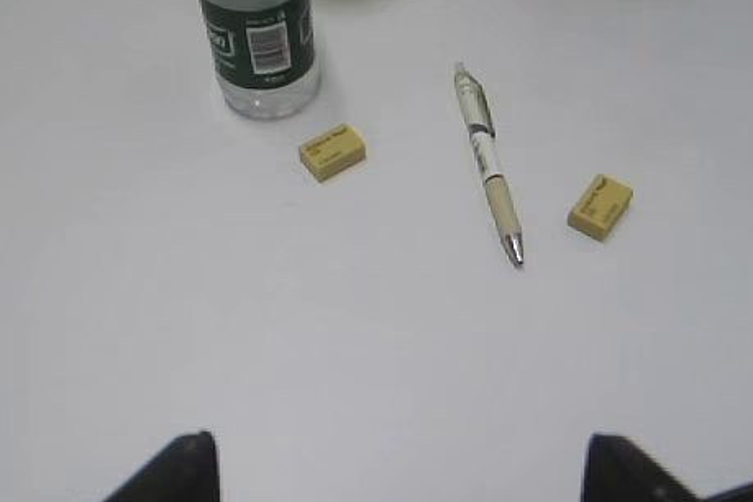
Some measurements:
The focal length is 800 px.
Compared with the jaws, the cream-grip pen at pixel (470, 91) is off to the right.
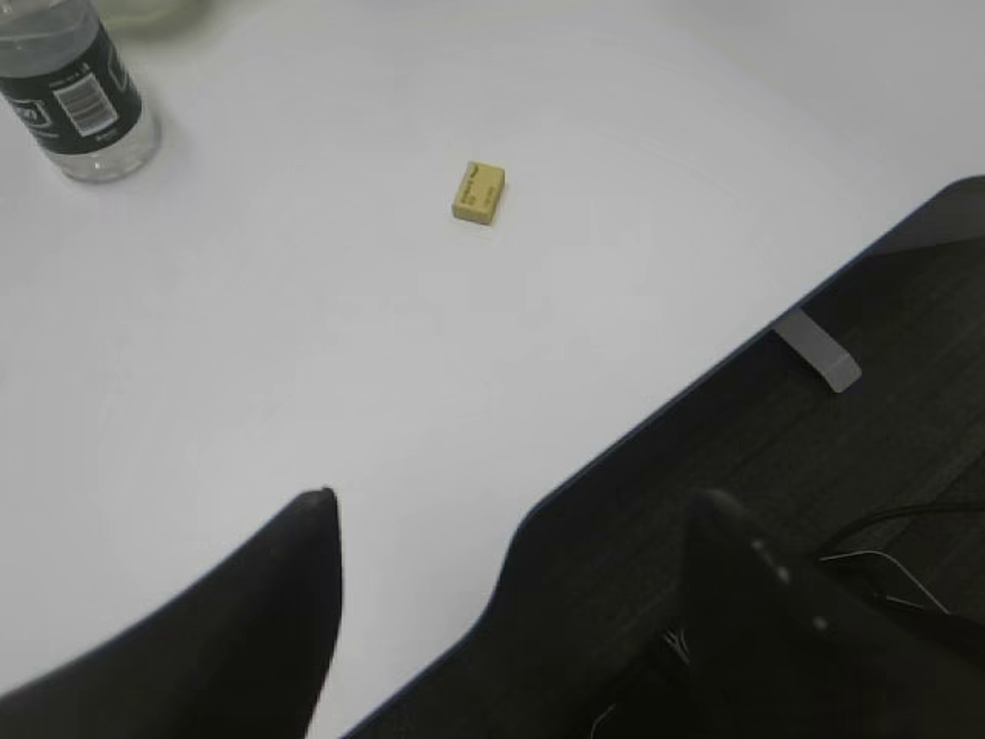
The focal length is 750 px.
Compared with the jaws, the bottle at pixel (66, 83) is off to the left.
